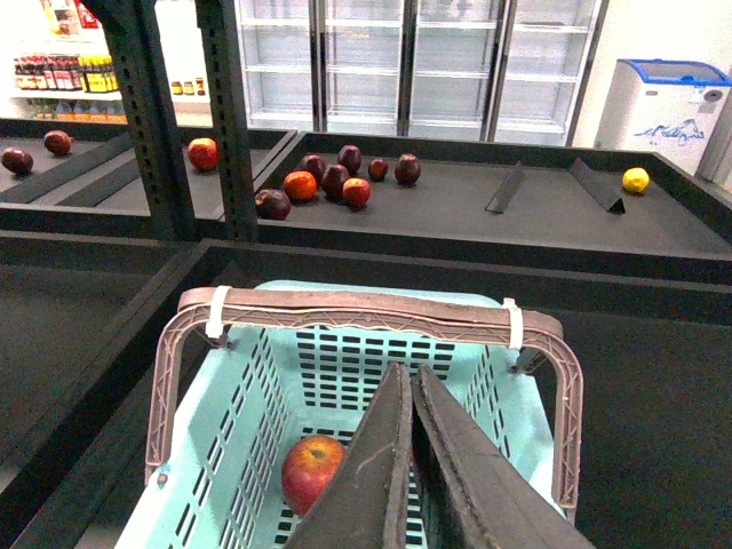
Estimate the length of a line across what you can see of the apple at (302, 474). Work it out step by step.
Actual span ≈ 7.7 cm
Opposite edges: (286, 502), (327, 436)
Span in pixels = √((327 − 286)² + (502 − 436)²) = 78 px
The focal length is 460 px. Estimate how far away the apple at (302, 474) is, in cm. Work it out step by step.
Distance from the camera = focal length × actual span / span in pixels = 460 × 7.7 / 78 = 45.4 cm
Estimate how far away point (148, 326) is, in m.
0.67
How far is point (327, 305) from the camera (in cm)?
30.3
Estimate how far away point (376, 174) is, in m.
1.38
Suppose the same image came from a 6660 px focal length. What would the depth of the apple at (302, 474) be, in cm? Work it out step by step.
Distance from the camera = focal length × actual span / span in pixels = 6660 × 7.7 / 78 = 657.5 cm
